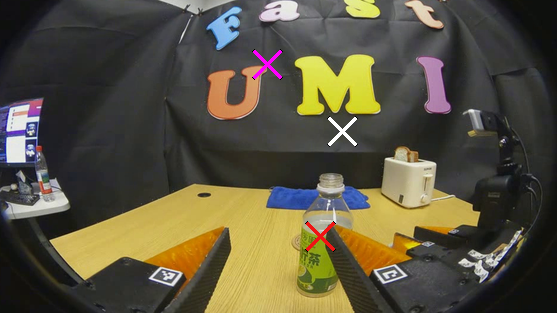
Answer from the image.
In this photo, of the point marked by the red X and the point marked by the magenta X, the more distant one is the point marked by the magenta X.
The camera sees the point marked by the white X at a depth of 0.674 metres.
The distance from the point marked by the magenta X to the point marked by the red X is 0.801 metres.
